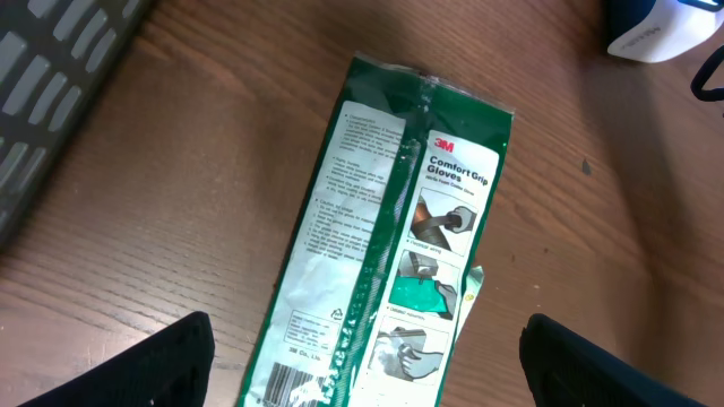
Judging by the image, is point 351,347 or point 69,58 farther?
point 351,347

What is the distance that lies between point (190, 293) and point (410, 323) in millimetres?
154

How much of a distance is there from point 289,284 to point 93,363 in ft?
0.435

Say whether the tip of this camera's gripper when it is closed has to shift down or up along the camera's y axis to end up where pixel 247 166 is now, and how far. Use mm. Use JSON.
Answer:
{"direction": "up", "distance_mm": 61}

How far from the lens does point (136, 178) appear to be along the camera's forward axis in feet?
0.802

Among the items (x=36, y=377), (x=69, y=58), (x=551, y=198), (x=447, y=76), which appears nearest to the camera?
(x=69, y=58)

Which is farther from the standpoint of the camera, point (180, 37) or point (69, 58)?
point (180, 37)

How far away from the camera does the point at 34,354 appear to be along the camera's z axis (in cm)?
22.5

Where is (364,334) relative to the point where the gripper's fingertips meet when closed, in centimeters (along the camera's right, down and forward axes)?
(0.1, 5.6, 15.8)

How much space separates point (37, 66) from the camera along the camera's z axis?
0.487ft

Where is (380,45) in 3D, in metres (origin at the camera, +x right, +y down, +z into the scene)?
(0.013, -0.130, 0.301)

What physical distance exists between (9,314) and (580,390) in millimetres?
301

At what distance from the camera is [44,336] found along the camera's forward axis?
227 mm

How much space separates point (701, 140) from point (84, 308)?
2.023 ft

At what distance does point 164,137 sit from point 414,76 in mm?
191

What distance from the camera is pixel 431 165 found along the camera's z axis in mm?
273

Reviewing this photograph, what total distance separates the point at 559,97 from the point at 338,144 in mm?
233

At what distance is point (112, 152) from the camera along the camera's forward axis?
0.241 meters

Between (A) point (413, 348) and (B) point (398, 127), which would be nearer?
(A) point (413, 348)

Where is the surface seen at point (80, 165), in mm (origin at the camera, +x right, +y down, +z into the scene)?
(-184, -25, 235)

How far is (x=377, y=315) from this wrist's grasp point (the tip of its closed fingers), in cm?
16.6

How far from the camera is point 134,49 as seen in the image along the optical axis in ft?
0.806

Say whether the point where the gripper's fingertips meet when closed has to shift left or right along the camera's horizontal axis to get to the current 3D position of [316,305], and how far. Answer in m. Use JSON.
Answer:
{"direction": "left", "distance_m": 0.033}

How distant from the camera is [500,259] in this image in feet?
1.086

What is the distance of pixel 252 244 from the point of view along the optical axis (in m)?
0.266

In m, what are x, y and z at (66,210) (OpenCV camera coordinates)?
(-0.191, 0.004, 0.232)

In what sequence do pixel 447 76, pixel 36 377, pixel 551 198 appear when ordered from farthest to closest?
pixel 551 198 > pixel 447 76 > pixel 36 377
